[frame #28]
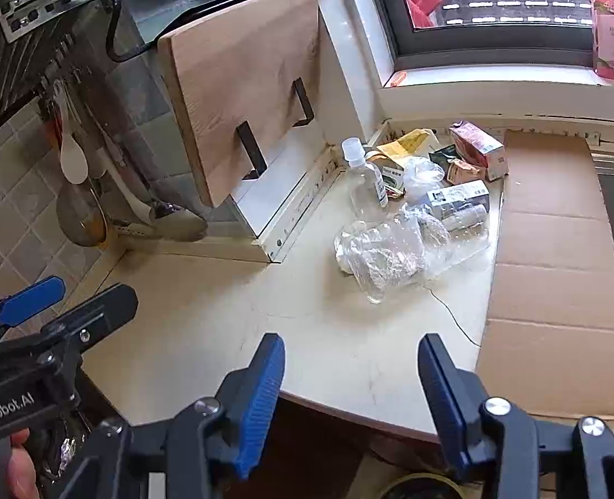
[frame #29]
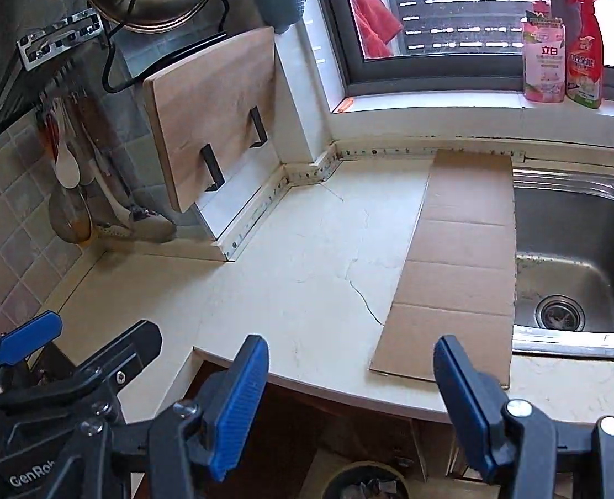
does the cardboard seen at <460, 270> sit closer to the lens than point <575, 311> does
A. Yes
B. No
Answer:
A
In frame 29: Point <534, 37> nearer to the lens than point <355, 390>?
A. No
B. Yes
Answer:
A
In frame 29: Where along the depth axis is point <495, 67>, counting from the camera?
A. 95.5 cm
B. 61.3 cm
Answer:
B
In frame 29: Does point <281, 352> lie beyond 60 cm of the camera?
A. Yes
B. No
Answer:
B
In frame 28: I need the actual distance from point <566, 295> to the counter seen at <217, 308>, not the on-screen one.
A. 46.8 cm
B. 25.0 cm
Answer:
A
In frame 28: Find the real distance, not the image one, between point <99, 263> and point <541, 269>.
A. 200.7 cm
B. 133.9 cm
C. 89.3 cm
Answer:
C
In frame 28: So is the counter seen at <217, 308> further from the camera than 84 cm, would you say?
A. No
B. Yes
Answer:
A
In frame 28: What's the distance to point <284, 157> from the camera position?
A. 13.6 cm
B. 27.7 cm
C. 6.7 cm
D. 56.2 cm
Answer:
D
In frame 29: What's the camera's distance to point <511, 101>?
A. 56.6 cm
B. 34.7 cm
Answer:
A
